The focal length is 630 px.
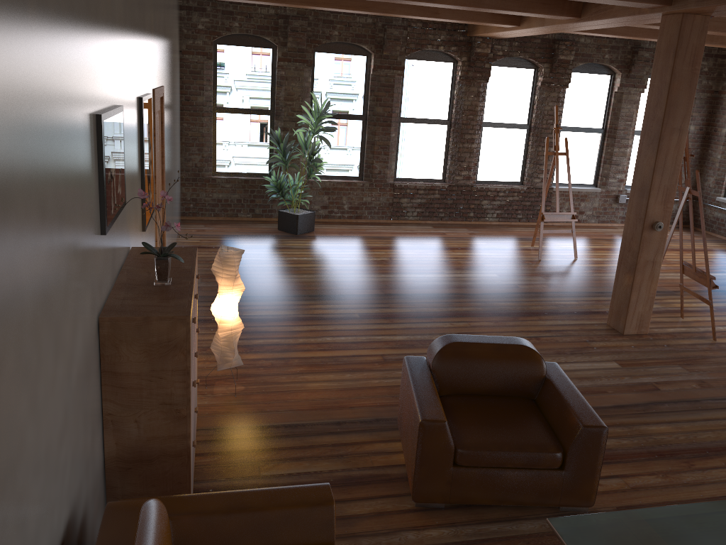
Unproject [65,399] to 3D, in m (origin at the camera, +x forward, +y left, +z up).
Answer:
(2.23, 1.06, -0.55)

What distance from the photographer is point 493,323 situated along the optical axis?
6429mm

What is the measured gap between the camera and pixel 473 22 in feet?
26.8

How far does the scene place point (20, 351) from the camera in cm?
170

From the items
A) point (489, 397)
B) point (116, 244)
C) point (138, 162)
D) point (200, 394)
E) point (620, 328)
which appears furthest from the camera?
point (620, 328)

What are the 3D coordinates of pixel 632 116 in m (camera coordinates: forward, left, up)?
(11.12, -4.76, 2.24)

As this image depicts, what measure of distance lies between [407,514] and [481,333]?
2845 mm

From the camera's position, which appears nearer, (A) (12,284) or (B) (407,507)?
(A) (12,284)

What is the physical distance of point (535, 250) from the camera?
9431mm

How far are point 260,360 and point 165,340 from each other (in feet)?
7.76

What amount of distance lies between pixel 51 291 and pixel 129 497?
1.55 metres

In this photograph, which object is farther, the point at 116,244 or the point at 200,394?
the point at 200,394

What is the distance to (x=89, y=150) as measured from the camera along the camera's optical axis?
2.63m

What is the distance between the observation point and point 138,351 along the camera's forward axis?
115 inches

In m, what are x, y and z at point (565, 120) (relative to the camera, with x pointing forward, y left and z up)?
(11.05, -3.56, 2.15)

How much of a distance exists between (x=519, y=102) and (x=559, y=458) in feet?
27.1

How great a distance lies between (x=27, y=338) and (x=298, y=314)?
4.55 metres

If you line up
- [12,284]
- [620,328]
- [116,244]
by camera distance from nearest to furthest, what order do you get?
[12,284], [116,244], [620,328]

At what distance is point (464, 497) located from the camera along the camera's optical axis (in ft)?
11.6

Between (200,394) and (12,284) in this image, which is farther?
(200,394)

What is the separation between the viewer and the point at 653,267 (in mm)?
6216

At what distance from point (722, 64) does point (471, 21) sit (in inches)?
231

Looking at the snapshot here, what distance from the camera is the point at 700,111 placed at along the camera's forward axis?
37.4ft
